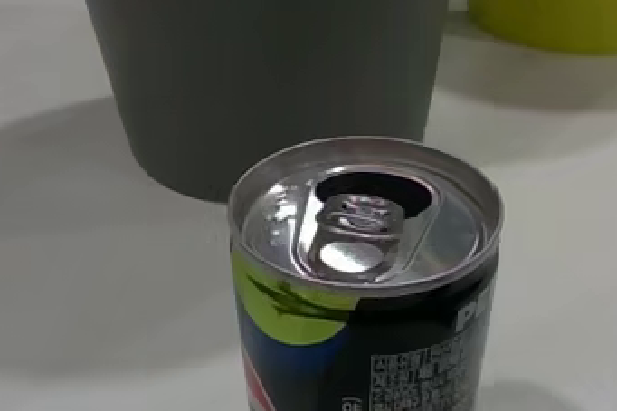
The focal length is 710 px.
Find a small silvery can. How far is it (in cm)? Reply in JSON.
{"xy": [366, 372], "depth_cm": 12.7}
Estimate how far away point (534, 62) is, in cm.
46.0
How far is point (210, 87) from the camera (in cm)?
29.1
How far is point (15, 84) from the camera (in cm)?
43.3
